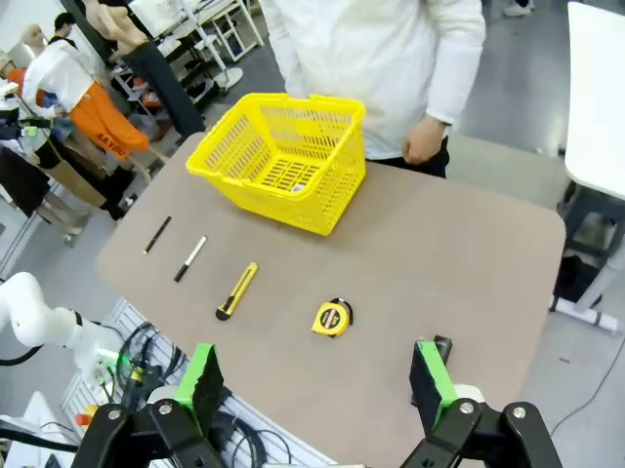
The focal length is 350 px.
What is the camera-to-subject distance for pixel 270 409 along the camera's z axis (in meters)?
0.597

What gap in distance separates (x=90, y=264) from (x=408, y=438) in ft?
9.470

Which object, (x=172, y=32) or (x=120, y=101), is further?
(x=120, y=101)

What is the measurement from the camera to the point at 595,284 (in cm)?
99.7

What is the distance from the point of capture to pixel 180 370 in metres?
0.868

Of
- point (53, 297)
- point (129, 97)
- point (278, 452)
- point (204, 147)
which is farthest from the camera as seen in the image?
point (129, 97)

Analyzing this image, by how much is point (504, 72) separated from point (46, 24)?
470.5 cm

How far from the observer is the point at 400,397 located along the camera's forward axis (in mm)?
535

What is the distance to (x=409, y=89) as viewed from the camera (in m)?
0.725

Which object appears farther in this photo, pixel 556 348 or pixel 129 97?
pixel 129 97

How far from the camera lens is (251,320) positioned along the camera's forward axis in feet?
2.333

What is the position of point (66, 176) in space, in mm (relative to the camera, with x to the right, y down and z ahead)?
(-1823, -486, 2162)

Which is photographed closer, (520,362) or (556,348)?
(520,362)

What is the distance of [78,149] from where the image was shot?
7.692 feet

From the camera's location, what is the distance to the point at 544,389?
1154 mm

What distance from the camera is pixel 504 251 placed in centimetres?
60.1

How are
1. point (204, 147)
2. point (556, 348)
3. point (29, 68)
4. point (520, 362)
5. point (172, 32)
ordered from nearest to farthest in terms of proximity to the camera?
point (520, 362) → point (204, 147) → point (556, 348) → point (29, 68) → point (172, 32)

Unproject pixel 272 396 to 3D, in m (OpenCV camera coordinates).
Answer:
(-0.073, 0.283, 0.608)

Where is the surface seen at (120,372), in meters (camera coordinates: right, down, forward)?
(-0.567, 0.386, 0.893)

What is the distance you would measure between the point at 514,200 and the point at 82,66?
106.38 inches

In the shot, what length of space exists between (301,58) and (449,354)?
2.325ft

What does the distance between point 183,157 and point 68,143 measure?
1908 mm

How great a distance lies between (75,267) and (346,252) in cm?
289.1
